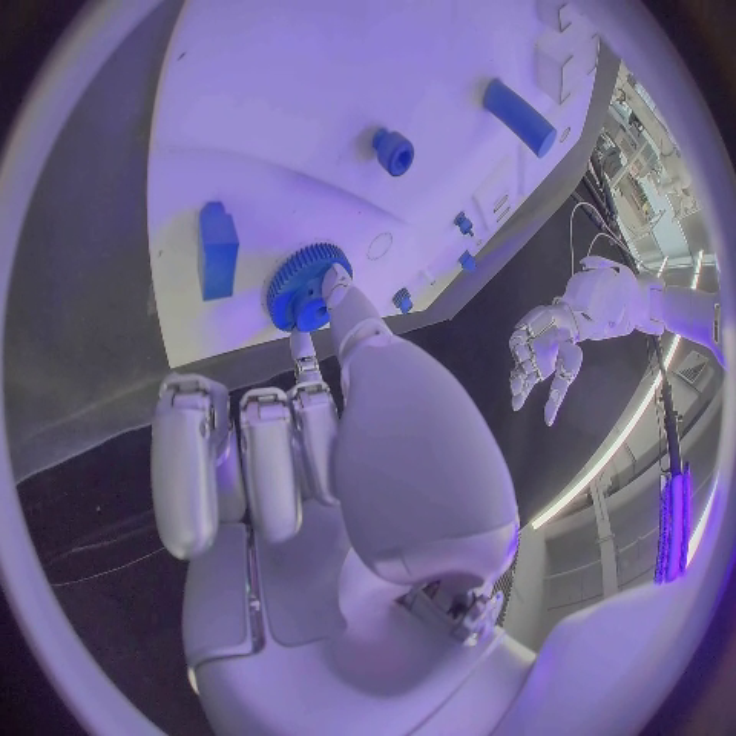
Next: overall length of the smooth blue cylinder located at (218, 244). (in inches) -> 1.2 inches or so.
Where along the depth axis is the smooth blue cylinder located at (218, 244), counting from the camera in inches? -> 2.1 inches, roughly.
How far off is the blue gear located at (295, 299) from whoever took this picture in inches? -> It's about 4.7 inches away.
